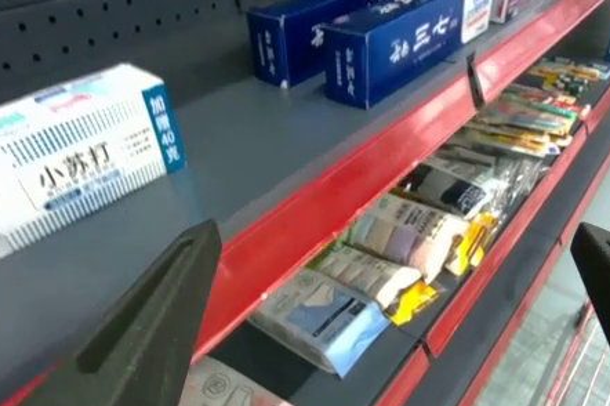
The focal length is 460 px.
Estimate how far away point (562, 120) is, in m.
1.159
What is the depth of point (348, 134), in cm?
30.9
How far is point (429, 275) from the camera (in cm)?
76.6
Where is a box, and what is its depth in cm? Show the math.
Location: (36, 160)
Opposite edges: (3, 106), (62, 227)
Size in pixels = √((62 − 3)² + (227 − 106)²) = 135 px
Actual size ≈ 6.6 cm
Depth = focal length × actual size / size in pixels = 460 × 6.6 / 135 = 22.5 cm
